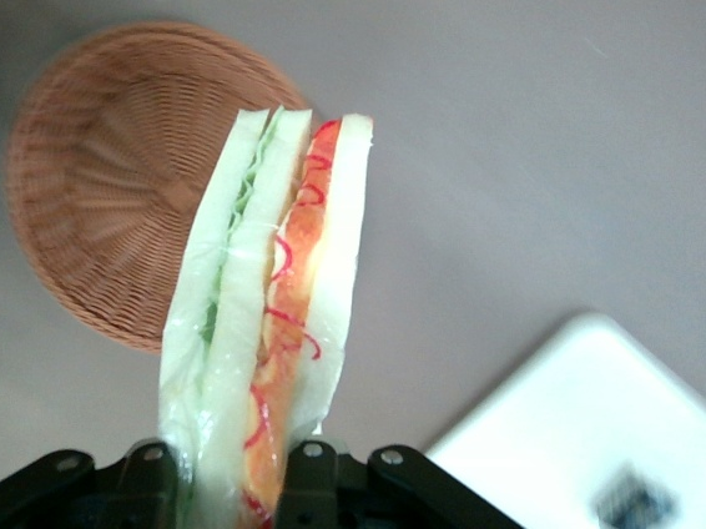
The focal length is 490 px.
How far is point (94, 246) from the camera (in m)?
0.457
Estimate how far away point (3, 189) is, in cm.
47.6
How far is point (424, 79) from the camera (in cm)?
42.9
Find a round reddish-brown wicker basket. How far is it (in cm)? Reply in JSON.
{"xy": [122, 126], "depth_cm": 44.3}
